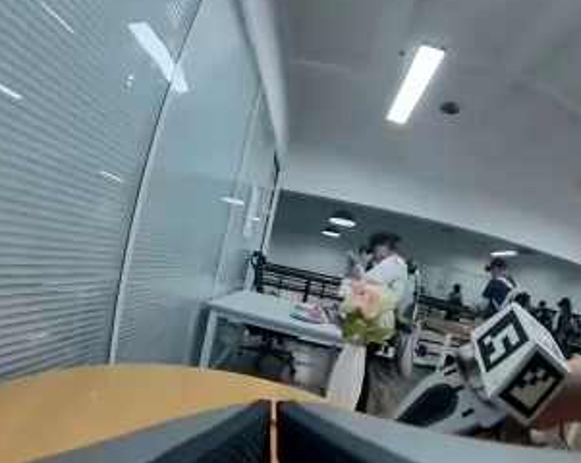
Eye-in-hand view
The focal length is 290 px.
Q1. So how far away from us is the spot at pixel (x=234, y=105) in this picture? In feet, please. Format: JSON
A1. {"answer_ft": 5.4}

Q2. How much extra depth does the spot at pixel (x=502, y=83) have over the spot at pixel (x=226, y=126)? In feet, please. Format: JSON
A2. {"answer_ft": 4.8}

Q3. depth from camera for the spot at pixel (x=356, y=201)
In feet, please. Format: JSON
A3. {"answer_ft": 13.5}

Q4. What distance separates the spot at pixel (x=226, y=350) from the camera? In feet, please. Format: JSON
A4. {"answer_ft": 8.6}

